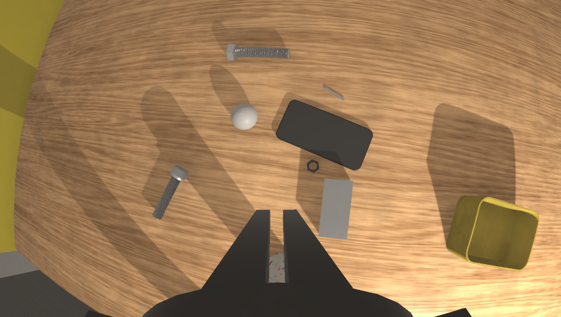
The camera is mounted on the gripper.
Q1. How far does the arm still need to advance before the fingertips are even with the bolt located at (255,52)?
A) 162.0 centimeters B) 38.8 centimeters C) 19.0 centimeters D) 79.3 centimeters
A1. B

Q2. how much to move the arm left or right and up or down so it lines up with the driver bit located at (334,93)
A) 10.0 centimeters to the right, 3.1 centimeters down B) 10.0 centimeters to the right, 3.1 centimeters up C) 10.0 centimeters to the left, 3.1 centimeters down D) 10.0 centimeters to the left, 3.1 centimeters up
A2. B

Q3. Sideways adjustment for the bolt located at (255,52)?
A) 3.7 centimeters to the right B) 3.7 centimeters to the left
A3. B

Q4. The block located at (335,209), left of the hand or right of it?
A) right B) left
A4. A

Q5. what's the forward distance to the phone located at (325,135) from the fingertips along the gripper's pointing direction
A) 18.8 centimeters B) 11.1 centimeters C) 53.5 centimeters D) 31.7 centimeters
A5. D

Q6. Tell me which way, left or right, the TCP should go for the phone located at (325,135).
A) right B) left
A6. A

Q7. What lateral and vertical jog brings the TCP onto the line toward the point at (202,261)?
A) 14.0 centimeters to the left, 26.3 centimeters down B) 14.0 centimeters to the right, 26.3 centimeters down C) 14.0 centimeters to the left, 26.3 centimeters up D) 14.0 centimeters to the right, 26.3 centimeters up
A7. A

